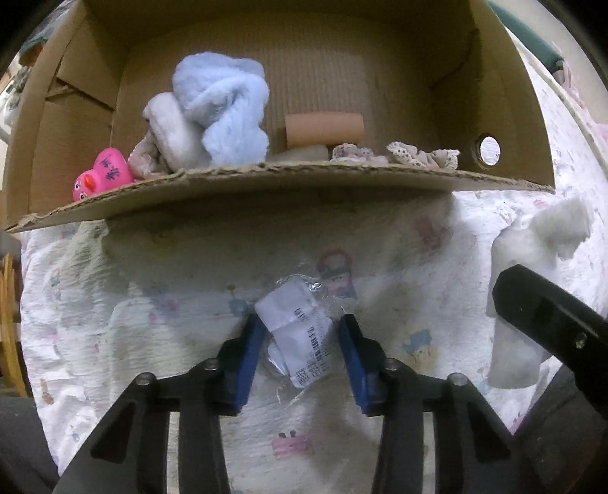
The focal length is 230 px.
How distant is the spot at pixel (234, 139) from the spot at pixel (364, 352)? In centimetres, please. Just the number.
9.9
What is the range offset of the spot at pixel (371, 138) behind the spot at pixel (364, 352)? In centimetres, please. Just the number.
5.5
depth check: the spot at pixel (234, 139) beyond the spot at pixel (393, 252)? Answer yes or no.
No
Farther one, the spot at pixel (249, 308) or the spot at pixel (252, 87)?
spot at pixel (249, 308)
